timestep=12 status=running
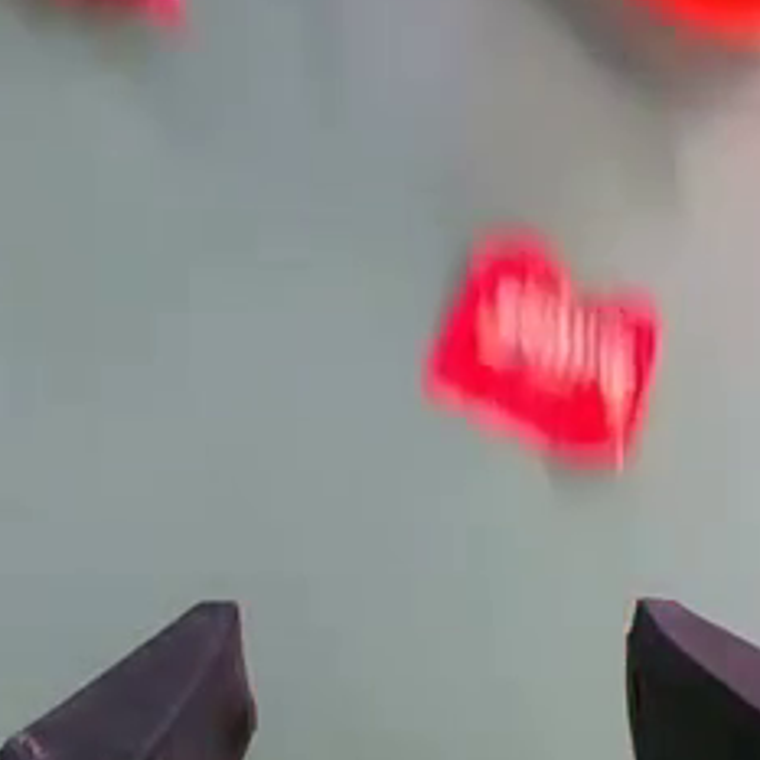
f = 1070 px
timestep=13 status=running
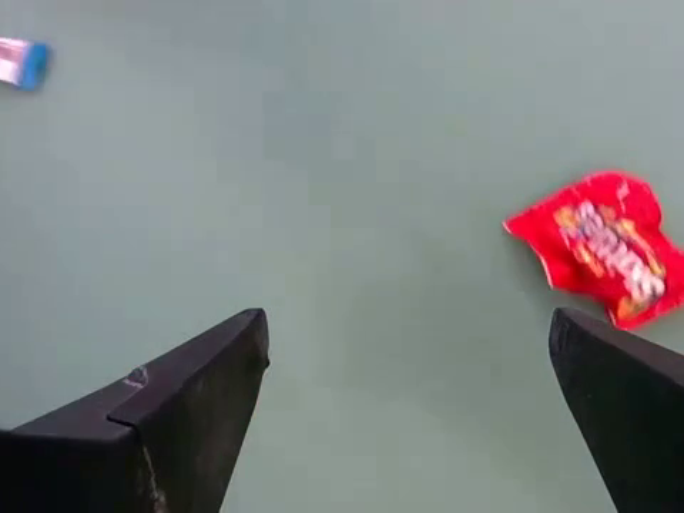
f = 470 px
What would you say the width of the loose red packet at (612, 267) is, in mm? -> 59 mm
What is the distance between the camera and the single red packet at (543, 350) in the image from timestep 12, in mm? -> 398 mm
